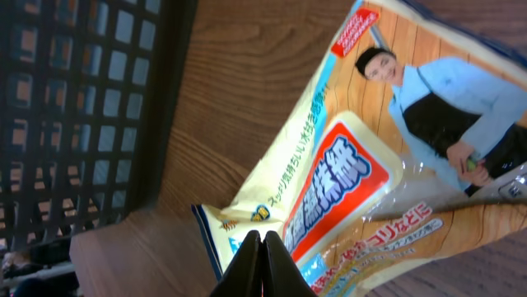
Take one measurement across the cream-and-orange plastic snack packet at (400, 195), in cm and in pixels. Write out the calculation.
Physical span ≈ 11.5 cm
Opposite edges: (293, 110), (468, 249)
Span in the image = sqrt((468 - 293)^2 + (249 - 110)^2) = 223 px
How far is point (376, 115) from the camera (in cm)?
12.3
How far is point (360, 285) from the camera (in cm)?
15.0
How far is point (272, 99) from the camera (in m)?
0.220
